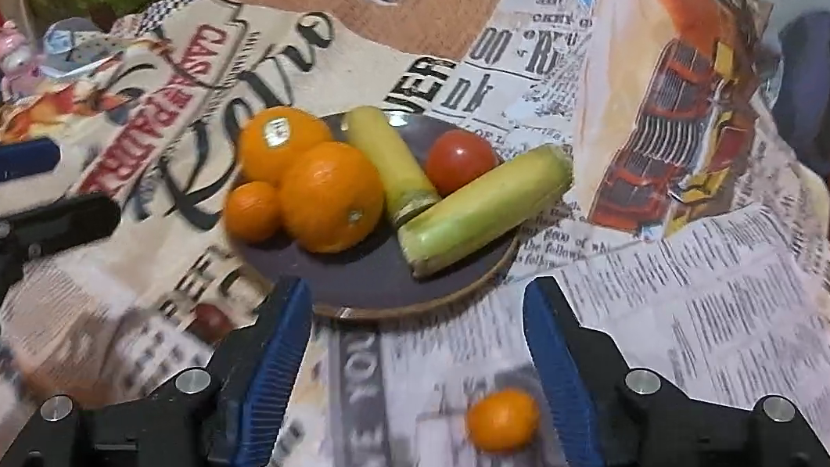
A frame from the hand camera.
Query: If a cloth is pulled across the picture starting from the left edge, which gets covered first: the smooth red tomato at pixel x=460, y=156 or the small orange at pixel x=330, y=191?
Result: the small orange
Query: To keep a tool well away from the smooth red tomato at pixel x=460, y=156, on which side of the small orange at pixel x=330, y=191 should it wait, right or left in the image?
Result: left
